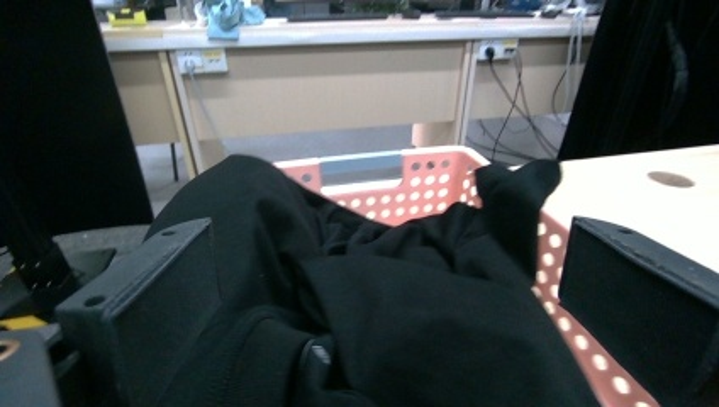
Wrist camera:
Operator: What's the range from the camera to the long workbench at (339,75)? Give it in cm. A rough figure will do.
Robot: About 148 centimeters.
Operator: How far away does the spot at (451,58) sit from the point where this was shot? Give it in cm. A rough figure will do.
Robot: About 155 centimeters.
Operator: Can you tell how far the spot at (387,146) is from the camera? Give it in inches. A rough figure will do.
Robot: About 90 inches.
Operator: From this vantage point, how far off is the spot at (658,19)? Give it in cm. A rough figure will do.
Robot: About 121 centimeters.
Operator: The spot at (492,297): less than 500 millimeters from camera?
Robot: Yes.
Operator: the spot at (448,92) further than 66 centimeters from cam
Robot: Yes.
